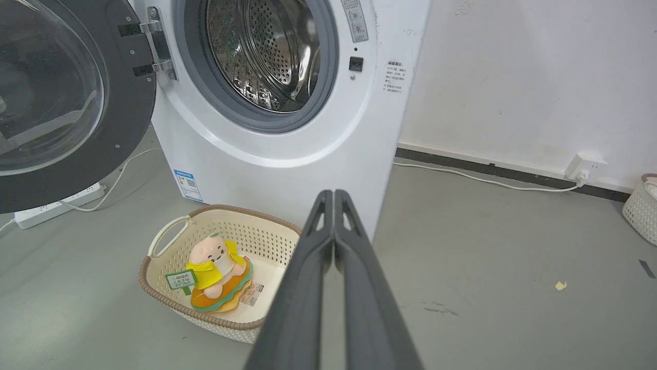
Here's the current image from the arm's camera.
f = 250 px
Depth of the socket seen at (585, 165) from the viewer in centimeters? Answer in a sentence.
In this image, the depth of the socket seen at (585, 165) is roughly 83.9 centimeters.
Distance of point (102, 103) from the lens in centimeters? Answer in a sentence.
In this image, the depth of point (102, 103) is roughly 45.3 centimeters.
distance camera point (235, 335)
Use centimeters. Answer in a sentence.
Seen from the camera, point (235, 335) lies at a depth of 45.2 centimeters.
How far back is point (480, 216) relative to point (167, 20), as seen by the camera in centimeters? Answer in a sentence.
Point (480, 216) is farther from the camera than point (167, 20) by 34.8 centimeters.
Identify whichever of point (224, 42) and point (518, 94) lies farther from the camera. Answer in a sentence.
Ranking point (224, 42) and point (518, 94) by depth, the farther comes out as point (518, 94).
